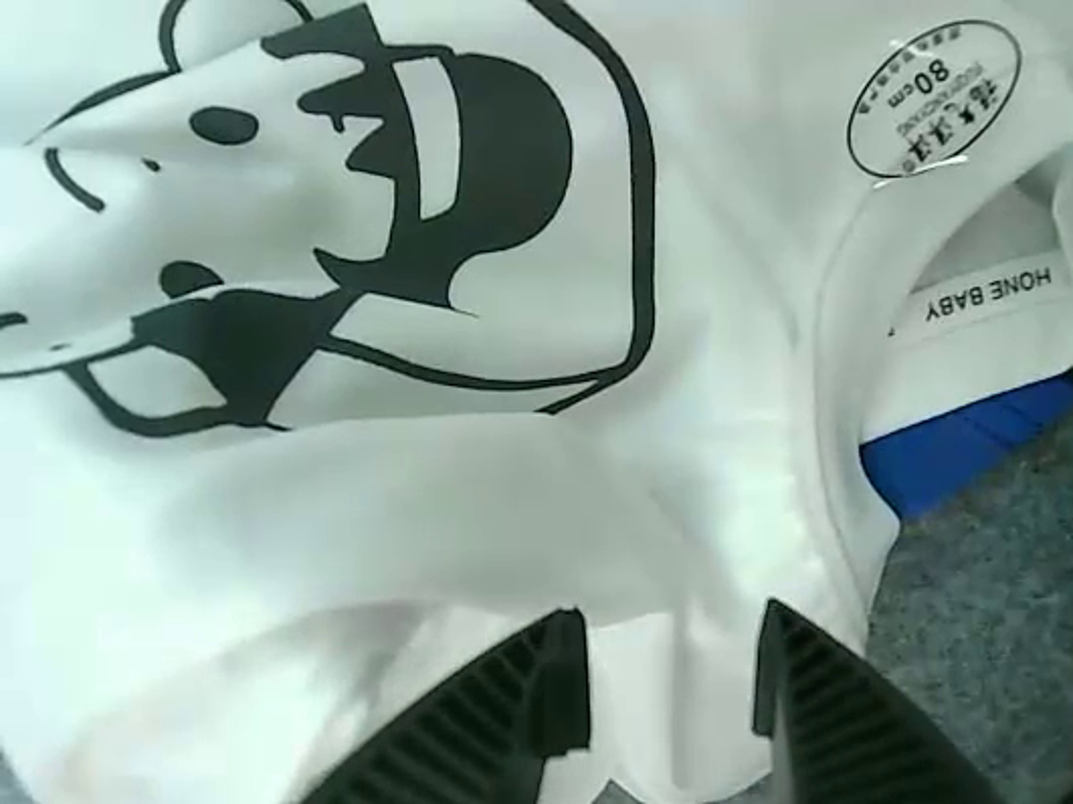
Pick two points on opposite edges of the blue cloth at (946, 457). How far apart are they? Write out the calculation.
Real size: about 4.3 cm
Opposite edges: (874, 485), (1061, 415)
Size in pixels = sqrt((1061 - 874)^2 + (485 - 415)^2) = 200 px
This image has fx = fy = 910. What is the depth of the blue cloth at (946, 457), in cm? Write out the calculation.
Distance from the camera = focal length * real size / size in pixels = 910 * 4.3 / 200 = 19.6 cm
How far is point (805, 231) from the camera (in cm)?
18.1
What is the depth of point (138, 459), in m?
0.118
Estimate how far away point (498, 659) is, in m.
0.116
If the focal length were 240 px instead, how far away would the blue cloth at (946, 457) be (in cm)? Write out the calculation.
Distance from the camera = focal length * real size / size in pixels = 240 * 4.3 / 200 = 5.2 cm
